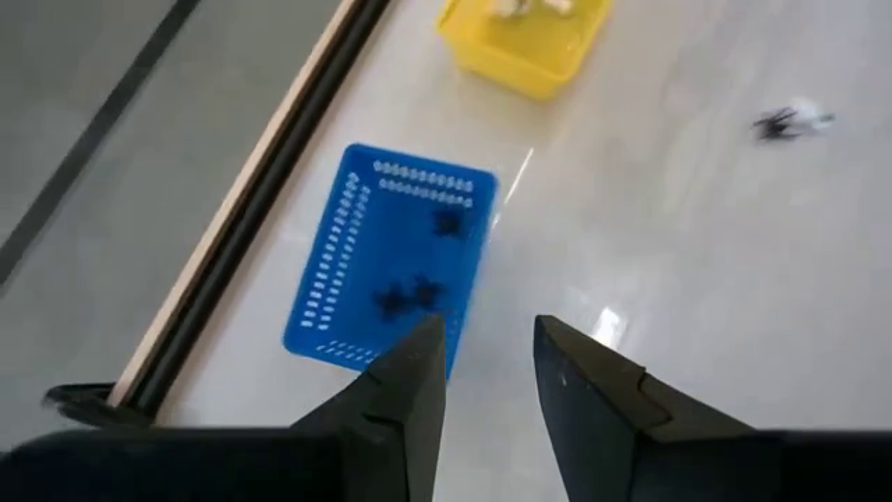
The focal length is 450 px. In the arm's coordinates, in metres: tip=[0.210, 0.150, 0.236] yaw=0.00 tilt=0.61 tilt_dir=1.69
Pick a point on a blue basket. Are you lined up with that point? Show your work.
Blue basket: pixel (400, 234)
Spot straight below the gripper: (492, 361)
Error right in the image ≈ -0.070 m
Error up in the image ≈ 0.101 m
Image right, in the arm's axes = (cos(yaw), sin(yaw)) = (cos(0.00), sin(0.00)) = (1.000, 0.000)
Image up, in the arm's axes = (-sin(yaw), cos(yaw)) = (0.000, 1.000)
Move = error right × image right + error up × image up = -0.070 × (1.000, 0.000) + 0.101 × (0.000, 1.000) = (-0.070, 0.101) m
Goal = tip + move = (0.210, 0.150) + (-0.070, 0.101) = (0.140, 0.251) m
Length of the move = √((-0.070)² + 0.101²) = 0.123 m
Lined up (within 0.02 m)? 0.123 ≥ 0.02, so no
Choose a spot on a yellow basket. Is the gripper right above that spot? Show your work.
Yellow basket: pixel (552, 35)
Spot straight below the gripper: (492, 361)
Error right in the image ≈ 0.062 m
Error up in the image ≈ 0.279 m
Image right, in the arm's axes = (cos(yaw), sin(yaw)) = (cos(0.00), sin(0.00)) = (1.000, 0.000)
Image up, in the arm's axes = (-sin(yaw), cos(yaw)) = (0.000, 1.000)
Move = error right × image right + error up × image up = 0.062 × (1.000, 0.000) + 0.279 × (0.000, 1.000) = (0.062, 0.279) m
Goal = tip + move = (0.210, 0.150) + (0.062, 0.279) = (0.272, 0.429) m
Length of the move = √(0.062² + 0.279²) = 0.286 m
Lined up (within 0.02 m)? 0.286 ≥ 0.02, so no
